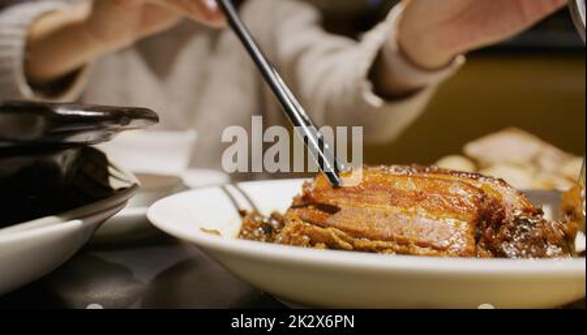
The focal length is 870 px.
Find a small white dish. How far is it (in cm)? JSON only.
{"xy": [153, 151], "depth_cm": 72.1}
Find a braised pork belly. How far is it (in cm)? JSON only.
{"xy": [415, 218], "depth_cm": 40.4}
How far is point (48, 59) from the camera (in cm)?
101.3
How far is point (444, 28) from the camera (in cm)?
70.2
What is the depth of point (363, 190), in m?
0.42
